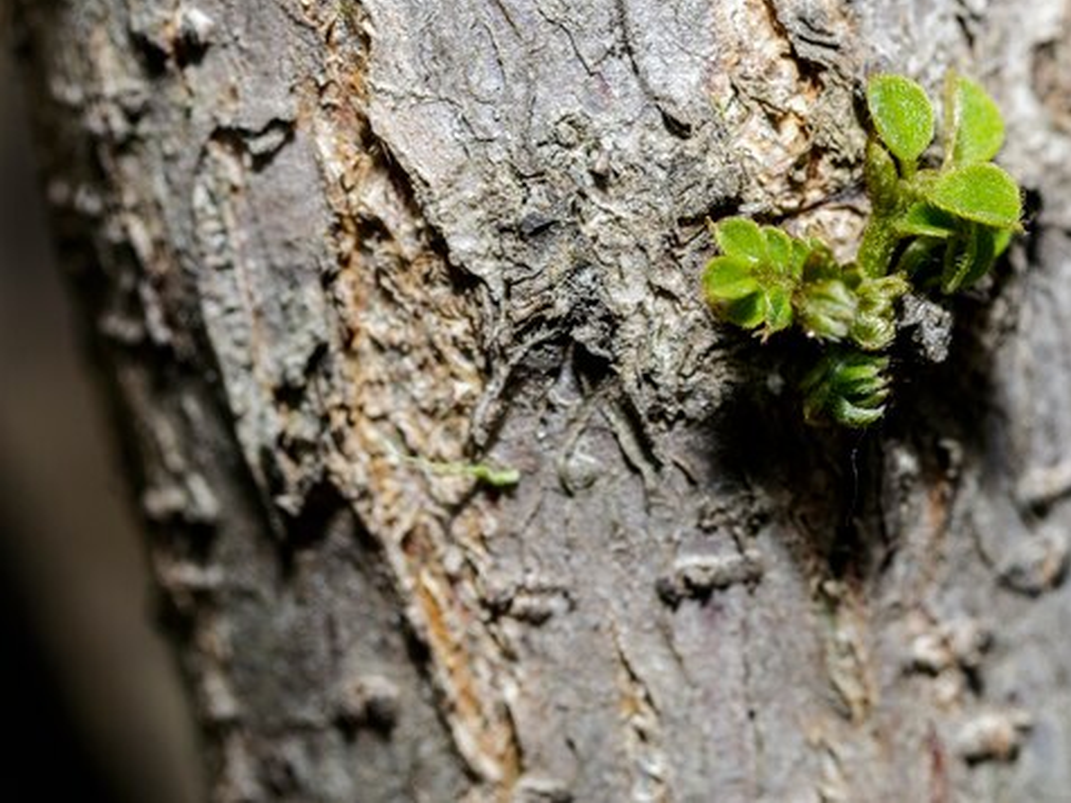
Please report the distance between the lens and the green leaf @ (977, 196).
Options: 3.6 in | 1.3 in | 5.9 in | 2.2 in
5.9 in
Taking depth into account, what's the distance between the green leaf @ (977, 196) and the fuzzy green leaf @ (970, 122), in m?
0.009 m
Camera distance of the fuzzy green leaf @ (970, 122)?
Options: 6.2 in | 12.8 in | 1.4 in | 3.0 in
6.2 in
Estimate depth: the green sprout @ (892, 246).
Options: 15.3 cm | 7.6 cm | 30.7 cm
15.3 cm
